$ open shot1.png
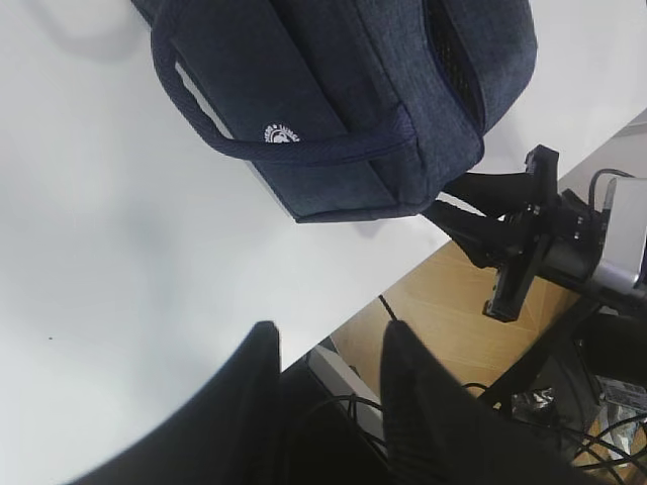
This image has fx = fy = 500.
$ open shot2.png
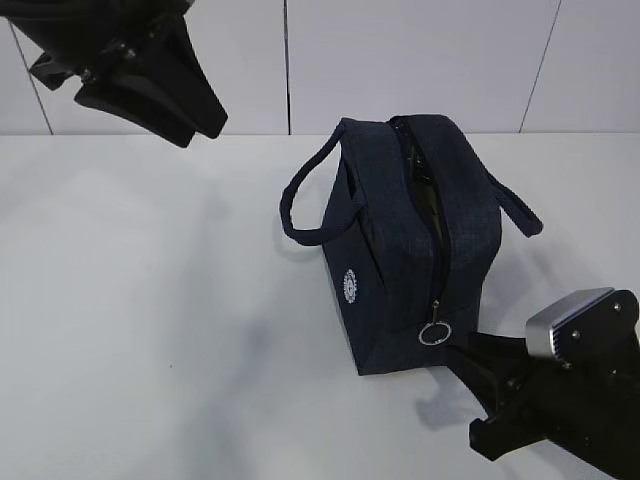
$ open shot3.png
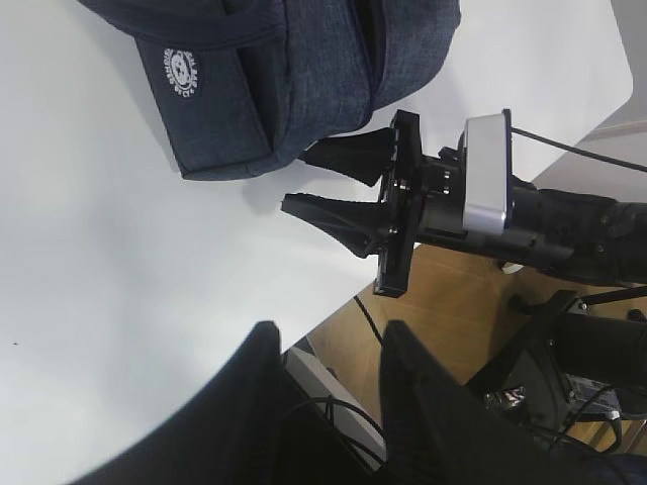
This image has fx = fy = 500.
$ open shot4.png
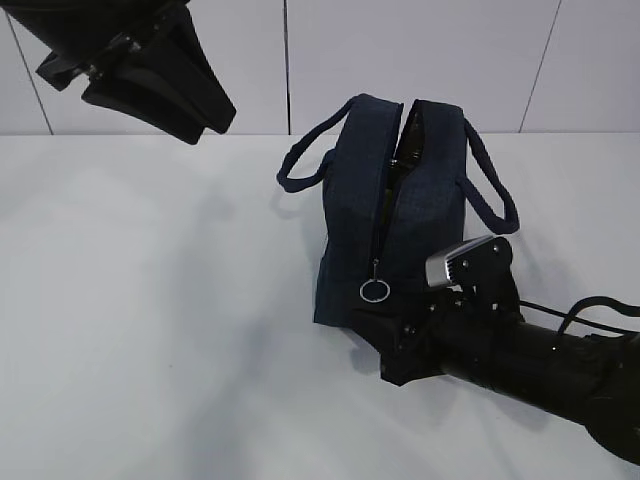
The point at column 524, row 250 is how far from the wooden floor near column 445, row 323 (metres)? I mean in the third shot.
Best guess: 1.322 m.
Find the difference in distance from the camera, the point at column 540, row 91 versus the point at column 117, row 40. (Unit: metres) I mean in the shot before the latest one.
That's about 0.256 m.
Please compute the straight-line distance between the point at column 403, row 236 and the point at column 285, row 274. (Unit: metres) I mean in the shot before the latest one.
Approximately 0.163 m.
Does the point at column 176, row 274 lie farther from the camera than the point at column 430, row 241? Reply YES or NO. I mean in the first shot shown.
NO
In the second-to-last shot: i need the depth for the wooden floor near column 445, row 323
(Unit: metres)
About 1.559 m.
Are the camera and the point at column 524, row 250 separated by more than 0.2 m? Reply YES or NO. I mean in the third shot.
YES
